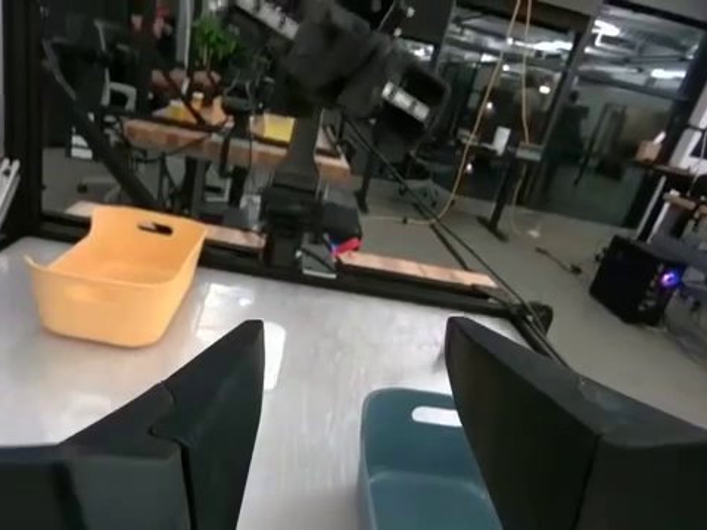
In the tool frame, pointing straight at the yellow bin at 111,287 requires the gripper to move down.
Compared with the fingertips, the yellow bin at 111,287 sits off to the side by 20.1 centimeters left.
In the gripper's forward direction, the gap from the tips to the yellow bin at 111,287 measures 30.5 centimeters.
